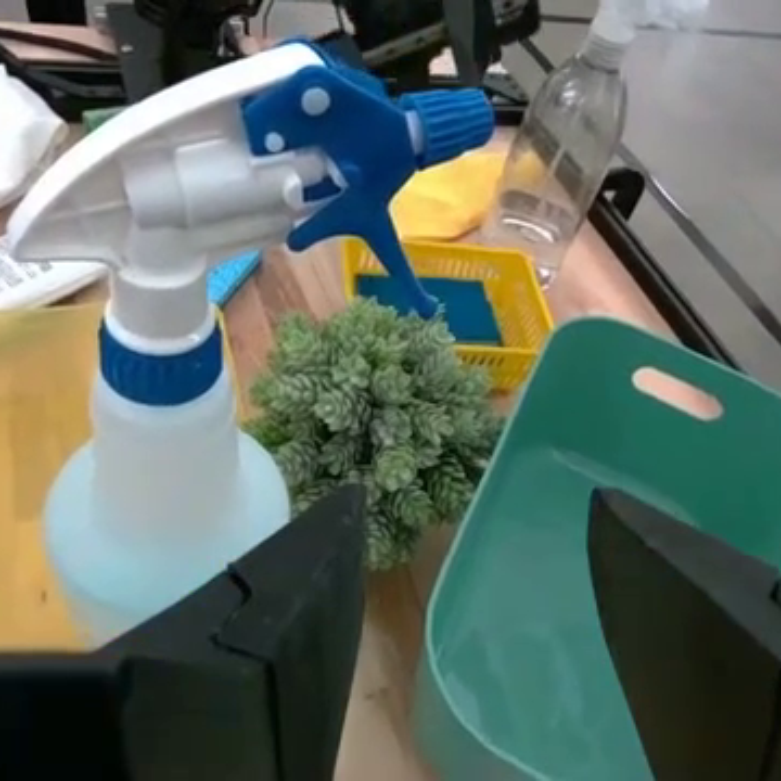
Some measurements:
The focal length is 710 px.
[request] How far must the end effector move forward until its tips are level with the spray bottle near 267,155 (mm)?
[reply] 68 millimeters
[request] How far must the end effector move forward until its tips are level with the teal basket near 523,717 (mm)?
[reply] 211 millimeters
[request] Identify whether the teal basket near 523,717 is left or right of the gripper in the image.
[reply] right
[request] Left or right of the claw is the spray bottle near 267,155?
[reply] left
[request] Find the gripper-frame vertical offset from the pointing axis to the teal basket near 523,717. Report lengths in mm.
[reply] 252 millimeters down
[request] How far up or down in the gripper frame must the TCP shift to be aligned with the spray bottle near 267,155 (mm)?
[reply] 50 millimeters up
